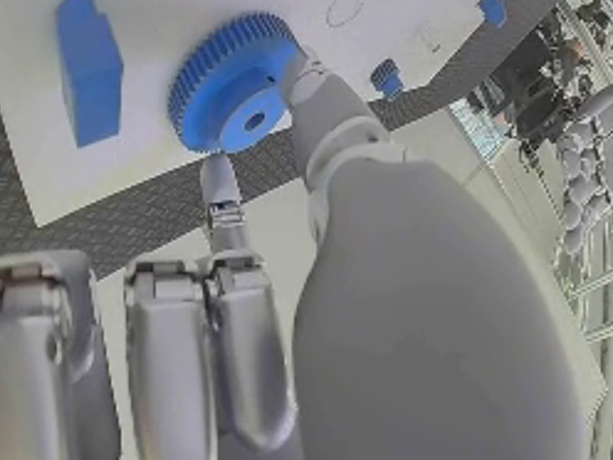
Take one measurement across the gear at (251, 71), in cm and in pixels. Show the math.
Real span ≈ 5.5 cm
Endpoints: (181, 142), (290, 33)
Apparent span = √((290 - 181)² + (142 - 33)²) = 154 px
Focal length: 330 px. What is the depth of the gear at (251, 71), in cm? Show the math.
Depth = focal length · real span / apparent span = 330 · 5.5 / 154 = 11.8 cm
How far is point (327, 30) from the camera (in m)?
0.16
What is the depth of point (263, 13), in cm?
12.0
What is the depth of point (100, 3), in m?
0.07
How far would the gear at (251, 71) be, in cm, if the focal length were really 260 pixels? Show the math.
Depth = focal length · real span / apparent span = 260 · 5.5 / 154 = 9.3 cm
